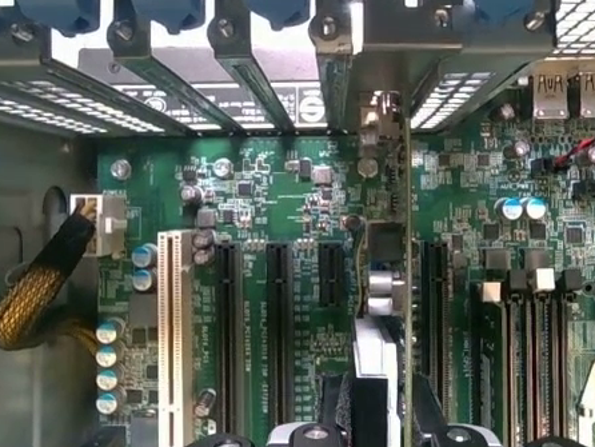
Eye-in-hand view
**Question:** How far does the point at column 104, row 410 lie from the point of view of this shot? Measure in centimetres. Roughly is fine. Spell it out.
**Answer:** twenty-one centimetres

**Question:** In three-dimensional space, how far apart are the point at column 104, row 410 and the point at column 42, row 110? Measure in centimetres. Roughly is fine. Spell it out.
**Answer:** twelve centimetres

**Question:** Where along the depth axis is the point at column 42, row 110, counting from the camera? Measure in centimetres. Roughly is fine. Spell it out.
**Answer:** sixteen centimetres

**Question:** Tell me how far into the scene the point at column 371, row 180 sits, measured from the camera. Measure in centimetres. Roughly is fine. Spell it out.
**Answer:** twenty-one centimetres

